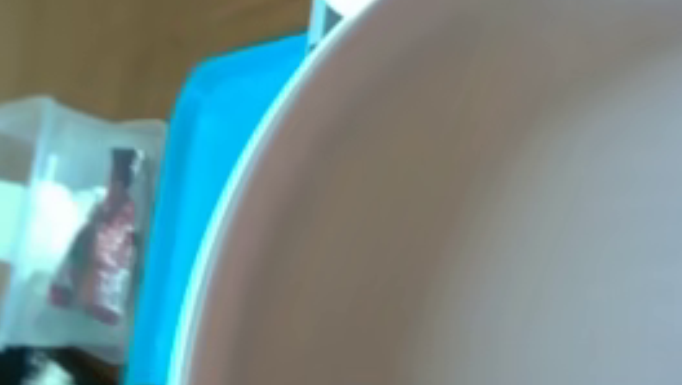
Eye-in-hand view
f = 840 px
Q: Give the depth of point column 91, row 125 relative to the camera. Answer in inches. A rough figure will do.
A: around 24 in
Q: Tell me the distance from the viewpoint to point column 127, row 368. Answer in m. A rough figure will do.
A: around 0.61 m
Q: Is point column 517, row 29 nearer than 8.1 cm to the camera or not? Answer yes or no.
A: no
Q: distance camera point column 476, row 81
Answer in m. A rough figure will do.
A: around 0.13 m
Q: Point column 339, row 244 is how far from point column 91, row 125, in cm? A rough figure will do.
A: around 53 cm
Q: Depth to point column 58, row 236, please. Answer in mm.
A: around 630 mm
